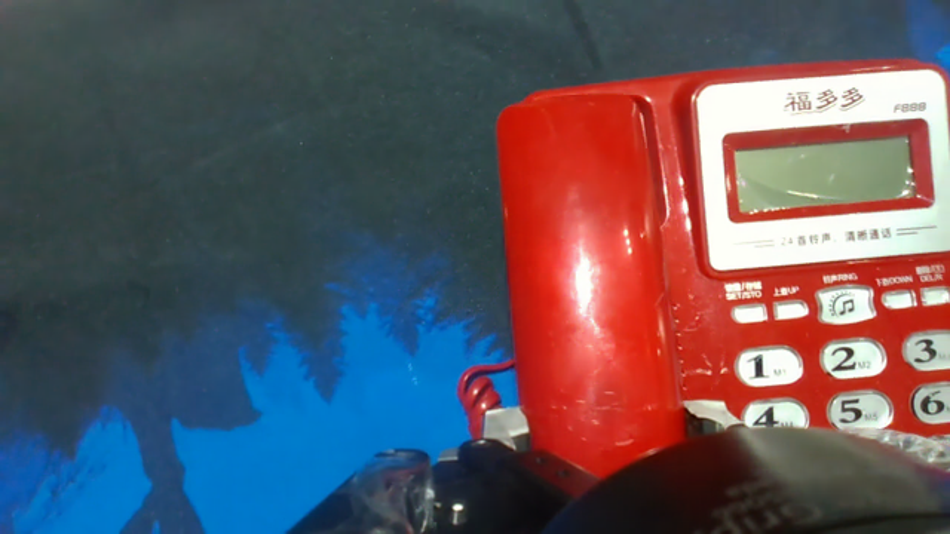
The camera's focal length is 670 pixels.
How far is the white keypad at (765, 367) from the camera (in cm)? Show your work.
True span ≈ 2.3 cm
Endpoints: (736, 367), (802, 367)
Span in pixels = 802 - 736 = 66 px
Depth = focal length · true span / span in pixels = 670 · 2.3 / 66 = 23.3 cm
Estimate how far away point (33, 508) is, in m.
0.269
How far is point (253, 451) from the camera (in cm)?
27.5
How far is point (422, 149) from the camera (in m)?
0.307
